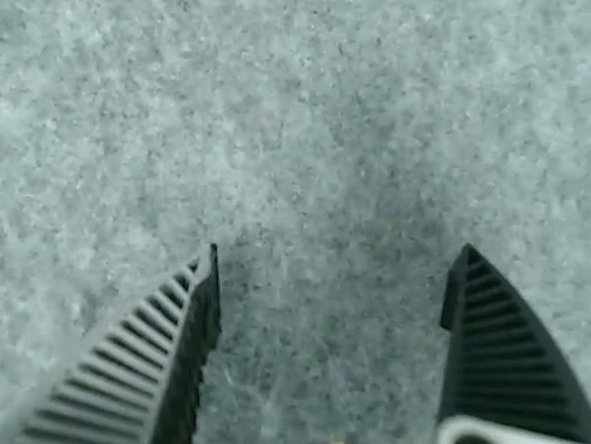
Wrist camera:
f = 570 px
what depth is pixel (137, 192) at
About 130 millimeters
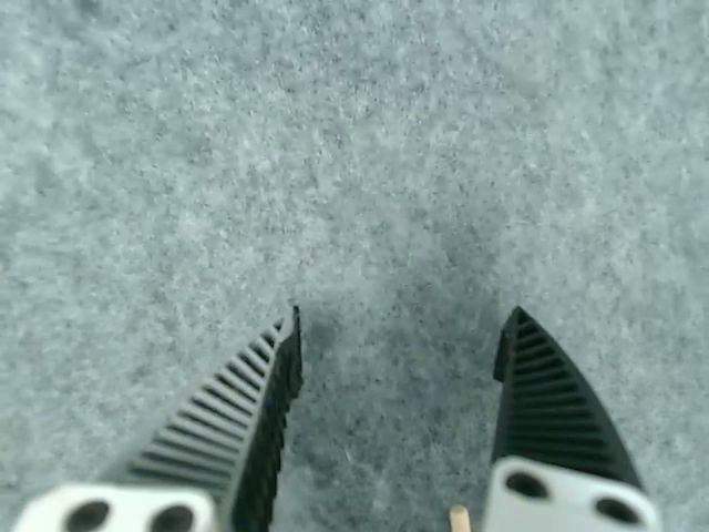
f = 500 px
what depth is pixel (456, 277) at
About 151 millimeters
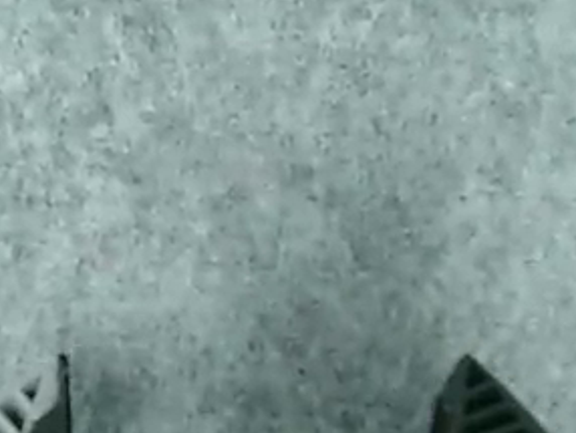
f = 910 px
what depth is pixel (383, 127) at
About 153 millimeters
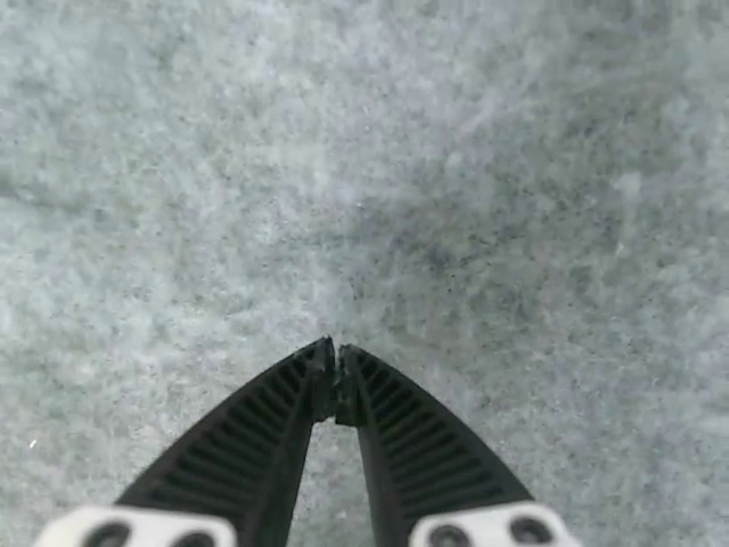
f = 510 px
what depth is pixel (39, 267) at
About 138 millimeters
